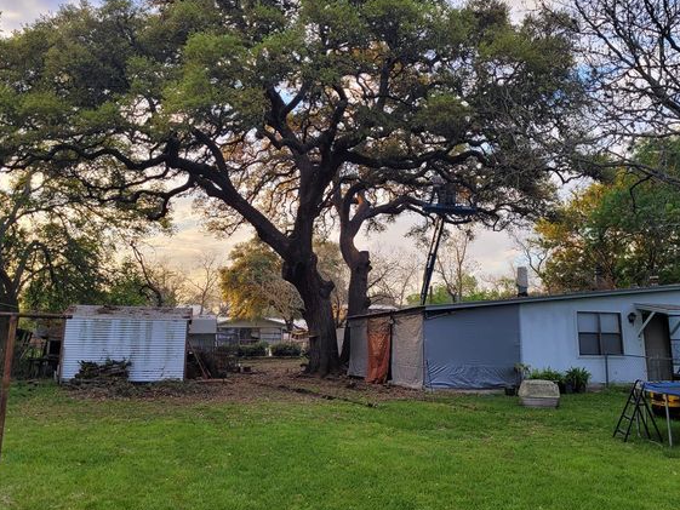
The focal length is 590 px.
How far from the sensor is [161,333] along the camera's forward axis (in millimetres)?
18369

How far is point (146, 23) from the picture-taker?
1677 cm

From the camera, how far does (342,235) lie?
23.9 metres

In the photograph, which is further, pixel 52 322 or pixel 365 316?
pixel 52 322

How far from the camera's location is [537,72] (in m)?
14.4

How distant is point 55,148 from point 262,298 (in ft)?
100

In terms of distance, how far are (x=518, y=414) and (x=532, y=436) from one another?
2465 mm

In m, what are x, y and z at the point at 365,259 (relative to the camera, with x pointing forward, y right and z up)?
(23.50, 1.03, -0.19)

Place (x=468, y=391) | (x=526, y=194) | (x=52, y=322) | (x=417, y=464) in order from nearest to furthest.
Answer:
(x=417, y=464) < (x=468, y=391) < (x=526, y=194) < (x=52, y=322)

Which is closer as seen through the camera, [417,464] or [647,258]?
[417,464]

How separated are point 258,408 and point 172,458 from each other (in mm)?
4864

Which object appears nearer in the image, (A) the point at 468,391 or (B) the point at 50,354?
(A) the point at 468,391

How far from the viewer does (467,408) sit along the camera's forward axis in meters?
12.6

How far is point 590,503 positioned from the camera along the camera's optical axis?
580 cm

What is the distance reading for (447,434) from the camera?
31.5ft

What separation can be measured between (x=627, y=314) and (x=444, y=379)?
6213mm

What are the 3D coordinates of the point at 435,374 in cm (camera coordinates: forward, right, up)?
(1640, 268, -335)

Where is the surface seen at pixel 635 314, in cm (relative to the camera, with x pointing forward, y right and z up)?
(1766, 902, -181)

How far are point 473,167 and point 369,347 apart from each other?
22.9 feet

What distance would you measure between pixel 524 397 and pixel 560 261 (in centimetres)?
2093

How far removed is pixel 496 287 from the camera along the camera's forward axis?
53.5 metres

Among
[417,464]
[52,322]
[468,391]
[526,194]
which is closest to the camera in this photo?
[417,464]

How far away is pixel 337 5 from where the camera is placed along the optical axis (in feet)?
47.3
